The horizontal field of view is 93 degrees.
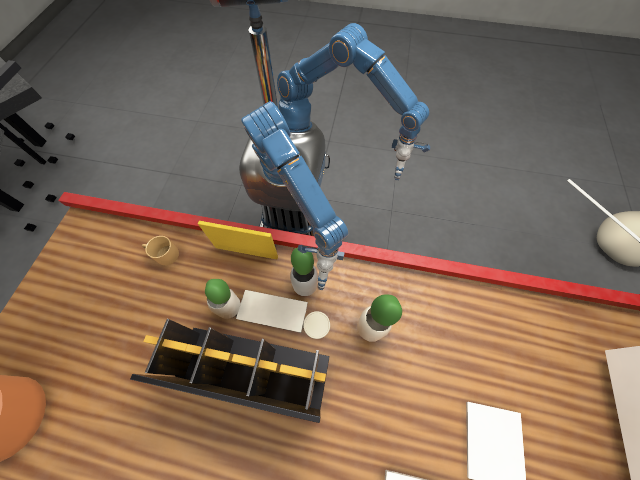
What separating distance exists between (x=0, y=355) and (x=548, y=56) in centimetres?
470.2

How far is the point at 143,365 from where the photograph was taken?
3.669 feet

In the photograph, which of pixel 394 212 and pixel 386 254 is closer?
pixel 386 254

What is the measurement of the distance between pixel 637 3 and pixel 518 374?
4.216 m

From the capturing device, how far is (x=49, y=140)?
8.583 feet

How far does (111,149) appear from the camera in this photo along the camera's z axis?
257.3 cm

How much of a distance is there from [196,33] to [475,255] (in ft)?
11.762

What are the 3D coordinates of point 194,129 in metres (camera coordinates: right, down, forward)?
(-1.109, -0.976, 2.676)

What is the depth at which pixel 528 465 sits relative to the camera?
989 millimetres

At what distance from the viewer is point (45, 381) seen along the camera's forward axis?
1094 mm

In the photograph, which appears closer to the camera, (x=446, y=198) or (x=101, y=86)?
(x=446, y=198)

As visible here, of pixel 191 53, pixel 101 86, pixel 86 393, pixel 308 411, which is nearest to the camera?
pixel 308 411

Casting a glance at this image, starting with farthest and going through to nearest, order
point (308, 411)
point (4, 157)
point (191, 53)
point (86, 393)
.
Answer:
point (191, 53), point (4, 157), point (86, 393), point (308, 411)

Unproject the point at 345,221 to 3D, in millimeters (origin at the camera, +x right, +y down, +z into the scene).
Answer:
(191, -139, 2271)

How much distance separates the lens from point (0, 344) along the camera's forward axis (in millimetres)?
1150

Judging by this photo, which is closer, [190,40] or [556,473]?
[556,473]

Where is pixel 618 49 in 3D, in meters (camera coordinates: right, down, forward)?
(3.142, -2.005, 3.188)

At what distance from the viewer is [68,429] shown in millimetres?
1030

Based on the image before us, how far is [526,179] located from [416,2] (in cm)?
242.6

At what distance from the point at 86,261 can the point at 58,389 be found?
49.7 centimetres

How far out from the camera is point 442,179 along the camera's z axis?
2443mm

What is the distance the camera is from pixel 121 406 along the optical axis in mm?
1060

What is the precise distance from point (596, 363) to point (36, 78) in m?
4.694
